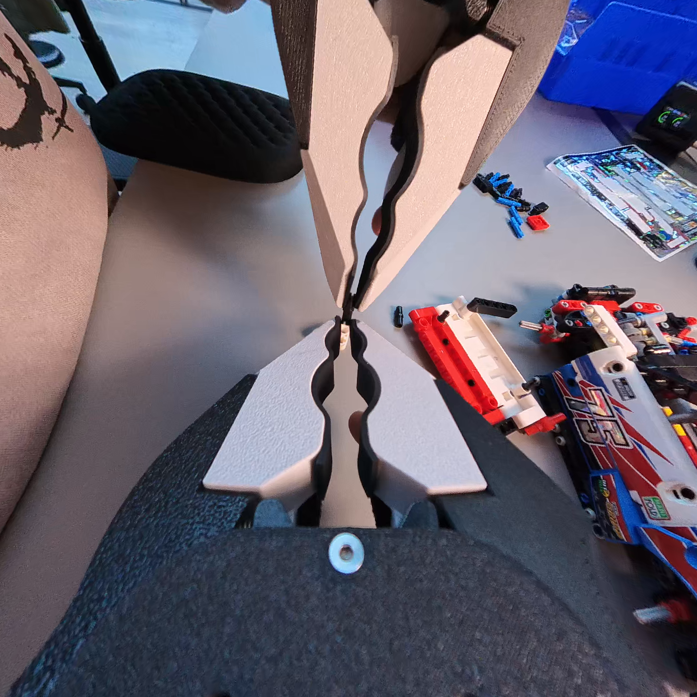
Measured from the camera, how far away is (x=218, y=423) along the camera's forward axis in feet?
0.257

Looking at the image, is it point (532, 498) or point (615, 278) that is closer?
point (532, 498)

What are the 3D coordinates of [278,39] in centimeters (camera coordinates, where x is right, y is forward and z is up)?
(-2.1, 8.8, 9.3)

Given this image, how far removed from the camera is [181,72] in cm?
28.4

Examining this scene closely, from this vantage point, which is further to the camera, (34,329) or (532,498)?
(34,329)

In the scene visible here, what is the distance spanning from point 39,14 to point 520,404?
1.630 meters

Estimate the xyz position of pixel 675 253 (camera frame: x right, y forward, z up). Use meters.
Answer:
(0.341, 0.305, 0.099)

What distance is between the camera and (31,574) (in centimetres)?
12.3

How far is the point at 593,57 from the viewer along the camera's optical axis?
0.397 metres

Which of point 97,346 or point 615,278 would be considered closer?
point 97,346

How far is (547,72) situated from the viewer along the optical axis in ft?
1.418

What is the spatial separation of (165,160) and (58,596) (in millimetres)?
295

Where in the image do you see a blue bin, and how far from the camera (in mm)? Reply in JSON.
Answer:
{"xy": [622, 48], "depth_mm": 391}

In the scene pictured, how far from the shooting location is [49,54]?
1424mm

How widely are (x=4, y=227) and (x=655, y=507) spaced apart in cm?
34.8

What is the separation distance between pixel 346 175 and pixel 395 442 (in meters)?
0.094

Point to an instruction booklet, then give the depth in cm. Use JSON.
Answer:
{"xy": [634, 196], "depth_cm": 33.8}

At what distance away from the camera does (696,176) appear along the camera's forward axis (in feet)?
1.313

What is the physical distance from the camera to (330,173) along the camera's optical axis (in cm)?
10.6
